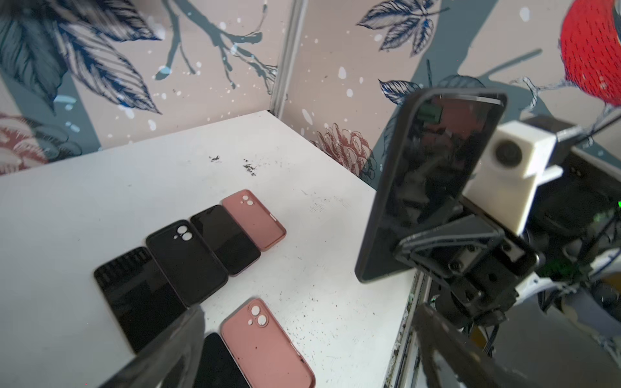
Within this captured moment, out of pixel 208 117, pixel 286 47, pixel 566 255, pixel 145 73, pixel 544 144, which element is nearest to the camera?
pixel 544 144

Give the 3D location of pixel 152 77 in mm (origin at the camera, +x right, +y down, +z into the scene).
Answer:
(-368, -245, 512)

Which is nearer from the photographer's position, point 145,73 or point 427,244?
point 427,244

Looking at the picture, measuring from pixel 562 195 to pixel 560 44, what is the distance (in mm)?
435

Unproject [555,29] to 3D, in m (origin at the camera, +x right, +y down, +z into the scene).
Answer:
(0.477, -0.288, 0.421)

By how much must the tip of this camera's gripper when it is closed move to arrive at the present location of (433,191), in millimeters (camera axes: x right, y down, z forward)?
(87, -49, 57)

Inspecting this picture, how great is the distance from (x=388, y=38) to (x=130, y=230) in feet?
2.365

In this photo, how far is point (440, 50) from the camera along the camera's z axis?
1.749 feet

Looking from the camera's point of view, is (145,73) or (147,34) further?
(145,73)

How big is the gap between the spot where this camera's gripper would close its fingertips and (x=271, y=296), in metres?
0.330

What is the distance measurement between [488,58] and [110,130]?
86.9cm

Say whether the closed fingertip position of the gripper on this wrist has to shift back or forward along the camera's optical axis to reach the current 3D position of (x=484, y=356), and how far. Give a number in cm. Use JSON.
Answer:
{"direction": "back", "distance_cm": 2.9}

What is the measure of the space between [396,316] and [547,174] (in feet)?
1.224

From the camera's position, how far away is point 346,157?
81.5cm

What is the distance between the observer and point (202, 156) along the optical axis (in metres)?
0.575

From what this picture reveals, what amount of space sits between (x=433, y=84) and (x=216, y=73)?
23.55 inches

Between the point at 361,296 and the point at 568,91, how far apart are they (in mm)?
574

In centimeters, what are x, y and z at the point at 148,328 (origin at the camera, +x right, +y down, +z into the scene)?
(-22.2, 18.0, 30.2)

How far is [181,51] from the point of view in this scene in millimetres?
532

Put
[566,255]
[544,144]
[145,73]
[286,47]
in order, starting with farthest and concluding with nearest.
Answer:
[286,47]
[145,73]
[566,255]
[544,144]

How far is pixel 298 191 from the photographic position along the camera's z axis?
1.973ft

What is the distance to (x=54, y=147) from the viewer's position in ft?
1.431

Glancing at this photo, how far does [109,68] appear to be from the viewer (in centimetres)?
44.4

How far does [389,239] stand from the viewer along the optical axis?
16.3cm

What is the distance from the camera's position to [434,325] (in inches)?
3.19

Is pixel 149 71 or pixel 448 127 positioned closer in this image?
pixel 448 127

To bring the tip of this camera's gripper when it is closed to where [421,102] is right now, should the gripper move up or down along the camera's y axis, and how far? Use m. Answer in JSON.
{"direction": "up", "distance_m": 0.092}
